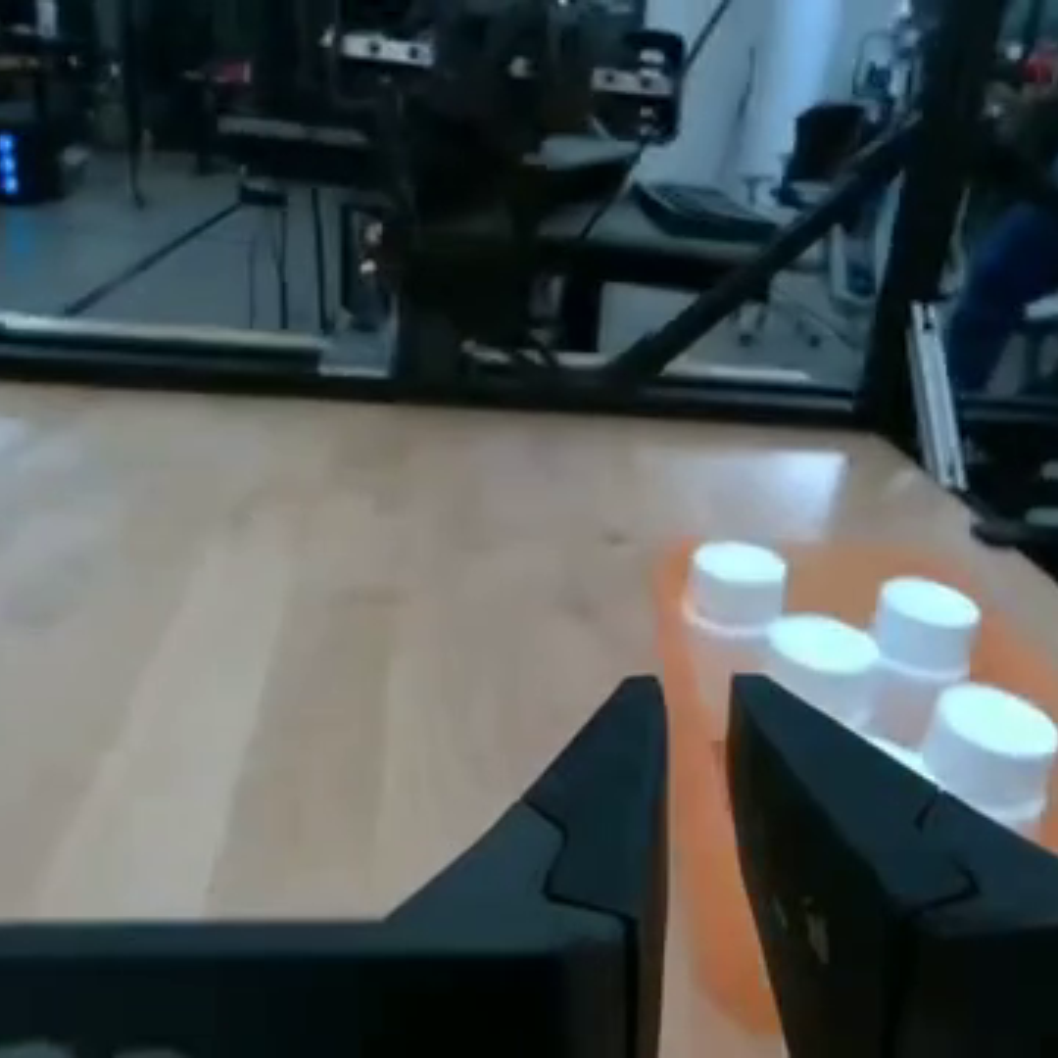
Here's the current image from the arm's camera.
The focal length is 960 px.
* **the cap @ x=924, y=612 - width:** 34 millimetres.
* **depth of the cap @ x=924, y=612:** 336 millimetres.
